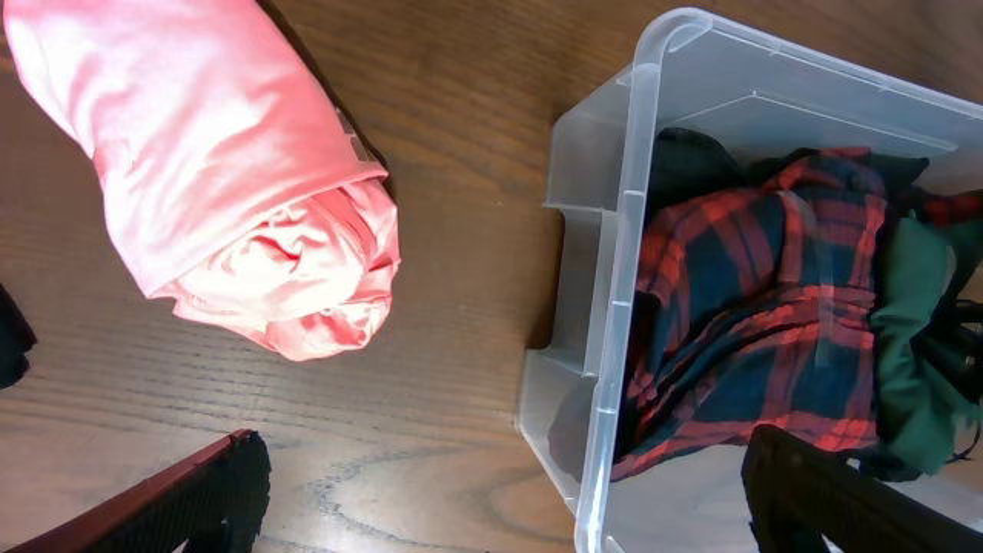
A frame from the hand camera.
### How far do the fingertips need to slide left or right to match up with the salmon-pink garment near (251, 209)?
122mm left

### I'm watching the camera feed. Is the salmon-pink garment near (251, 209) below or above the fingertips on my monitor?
above

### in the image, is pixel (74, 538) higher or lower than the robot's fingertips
lower

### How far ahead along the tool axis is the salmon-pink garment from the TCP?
168mm

